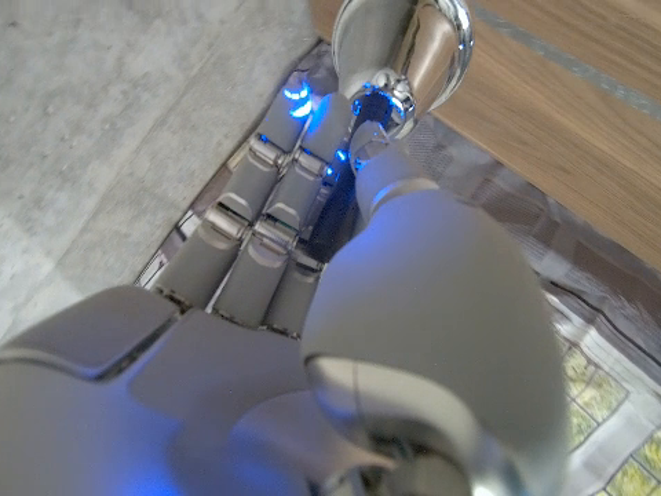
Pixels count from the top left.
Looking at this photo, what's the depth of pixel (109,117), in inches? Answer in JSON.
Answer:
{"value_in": 17.9}
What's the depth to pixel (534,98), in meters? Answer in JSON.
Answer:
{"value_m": 0.499}
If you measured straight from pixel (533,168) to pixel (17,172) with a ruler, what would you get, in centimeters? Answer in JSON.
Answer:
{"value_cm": 84.8}
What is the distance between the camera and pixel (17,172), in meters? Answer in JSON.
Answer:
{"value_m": 0.389}
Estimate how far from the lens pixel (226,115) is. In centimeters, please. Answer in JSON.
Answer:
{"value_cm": 66.8}
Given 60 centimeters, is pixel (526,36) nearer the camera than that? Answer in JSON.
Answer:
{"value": true}
